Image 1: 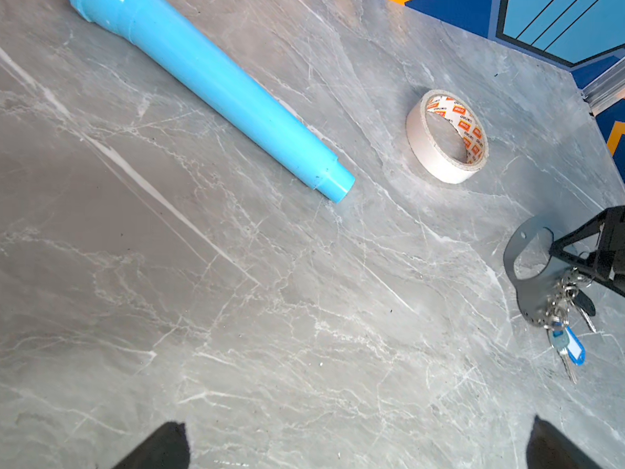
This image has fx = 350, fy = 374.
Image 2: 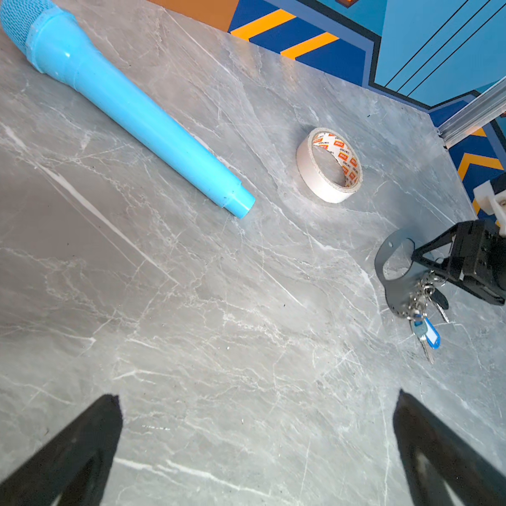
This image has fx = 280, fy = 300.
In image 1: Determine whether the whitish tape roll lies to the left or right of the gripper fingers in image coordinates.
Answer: right
